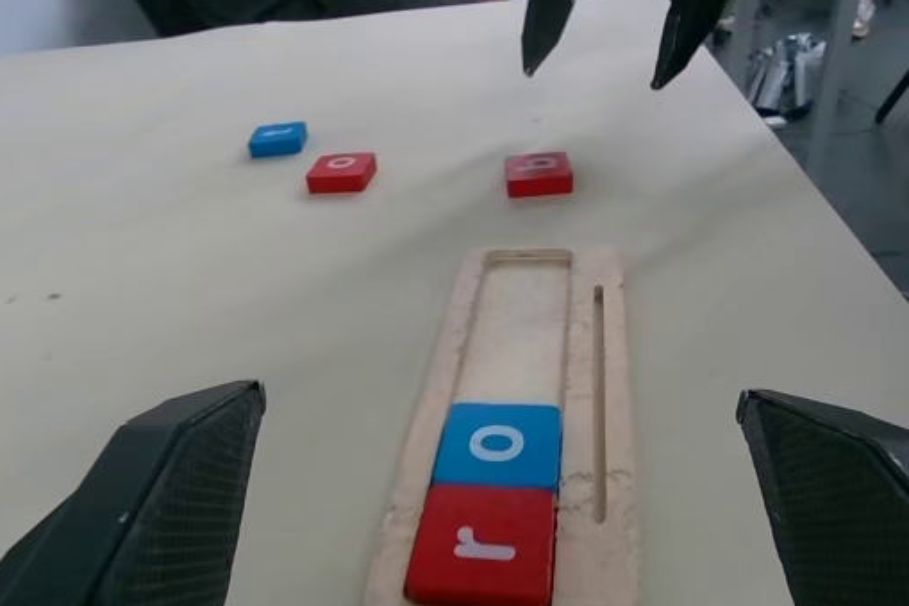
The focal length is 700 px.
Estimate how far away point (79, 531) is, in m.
0.06
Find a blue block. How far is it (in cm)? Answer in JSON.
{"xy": [493, 446], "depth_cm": 17.2}
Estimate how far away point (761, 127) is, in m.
0.33
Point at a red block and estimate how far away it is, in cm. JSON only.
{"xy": [484, 538], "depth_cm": 15.0}
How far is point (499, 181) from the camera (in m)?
0.33
